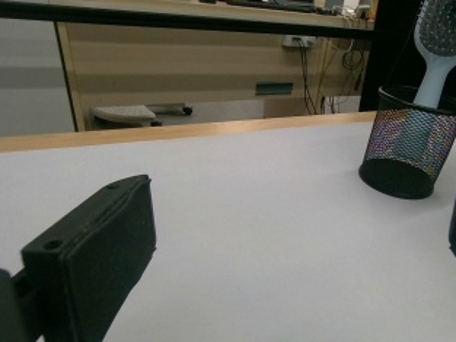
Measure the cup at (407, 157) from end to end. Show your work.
Real span ~ 9.3 cm
Endpoints: (397, 197), (422, 107)
Span in pixels = sqrt((422 - 397)**2 + (197 - 107)**2) = 93 px
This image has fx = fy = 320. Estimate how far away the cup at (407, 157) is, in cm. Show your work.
Depth = focal length * real span / span in pixels = 320 * 9.3 / 93 = 32.0 cm
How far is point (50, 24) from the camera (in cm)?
104.8
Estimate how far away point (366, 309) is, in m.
0.198
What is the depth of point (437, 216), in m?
0.302
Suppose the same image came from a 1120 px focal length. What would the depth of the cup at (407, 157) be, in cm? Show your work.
Depth = focal length * real span / span in pixels = 1120 * 9.3 / 93 = 112.0 cm
